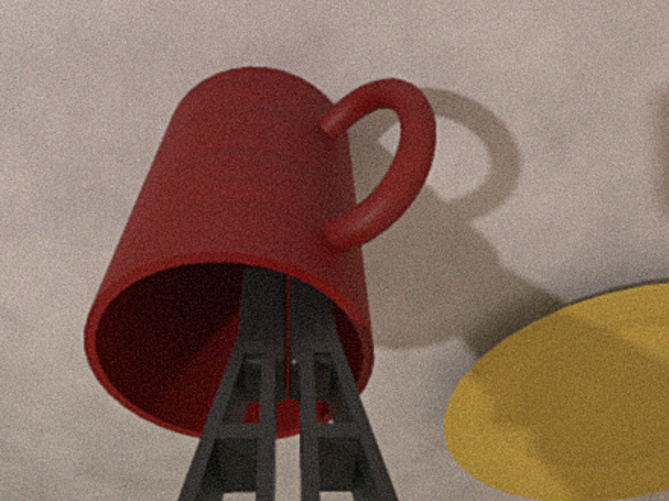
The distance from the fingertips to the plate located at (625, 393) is 27.2 cm.
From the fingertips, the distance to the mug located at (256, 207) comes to 2.6 cm.
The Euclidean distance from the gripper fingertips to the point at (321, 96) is 9.3 cm.
